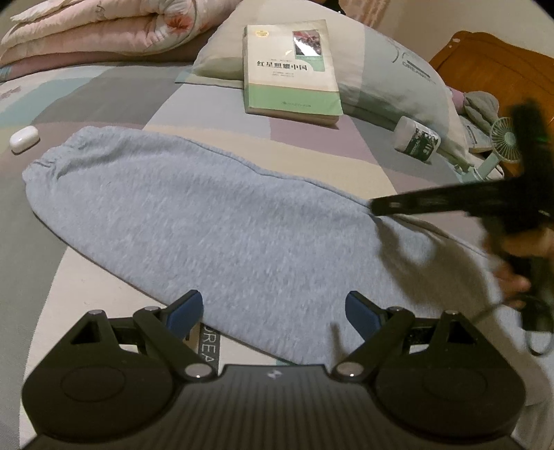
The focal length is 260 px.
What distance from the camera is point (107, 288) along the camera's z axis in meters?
0.15

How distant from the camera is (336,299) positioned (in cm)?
19.4

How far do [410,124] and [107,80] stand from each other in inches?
24.08

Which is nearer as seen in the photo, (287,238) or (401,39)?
(287,238)

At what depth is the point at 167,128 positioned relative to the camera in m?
0.29

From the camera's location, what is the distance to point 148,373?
0.05m

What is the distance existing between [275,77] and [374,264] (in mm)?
351

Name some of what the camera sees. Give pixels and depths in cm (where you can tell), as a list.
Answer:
- small fan (505, 138)
- pale pillow (391, 69): 43.7 cm
- folded pink quilt (86, 31)
- white earbud case (24, 138)
- bottle (417, 138): 39.9 cm

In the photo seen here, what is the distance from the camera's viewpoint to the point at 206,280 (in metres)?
0.18

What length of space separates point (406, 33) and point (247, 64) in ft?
6.85

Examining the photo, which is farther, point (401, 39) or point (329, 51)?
point (401, 39)

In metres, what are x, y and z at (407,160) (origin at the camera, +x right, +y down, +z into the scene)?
(0.243, -0.135, 0.414)

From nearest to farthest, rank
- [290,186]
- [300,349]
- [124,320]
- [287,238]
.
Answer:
[124,320] < [300,349] < [287,238] < [290,186]

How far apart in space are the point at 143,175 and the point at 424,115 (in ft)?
1.82

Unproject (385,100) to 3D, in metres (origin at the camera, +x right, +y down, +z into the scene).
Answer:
(0.231, -0.276, 0.451)

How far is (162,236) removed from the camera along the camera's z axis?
0.622 ft

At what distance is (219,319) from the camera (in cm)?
16.0

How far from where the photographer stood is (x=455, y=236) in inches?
11.58
